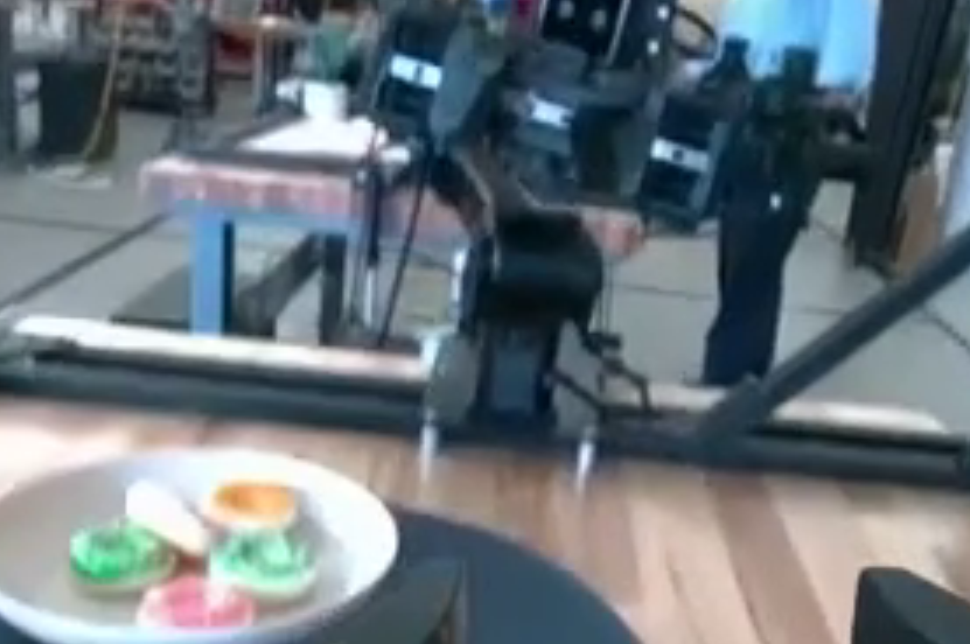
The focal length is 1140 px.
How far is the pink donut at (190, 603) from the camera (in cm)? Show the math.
Physical size ≈ 4.6 cm
Opposite edges: (141, 602), (250, 602)
Apparent size = 250 − 141 = 109 px
Depth = focal length × physical size ÷ apparent size = 1140 × 4.6 ÷ 109 = 48.1 cm
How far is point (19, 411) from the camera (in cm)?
75.1
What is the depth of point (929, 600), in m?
0.097
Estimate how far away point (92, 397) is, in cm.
78.0
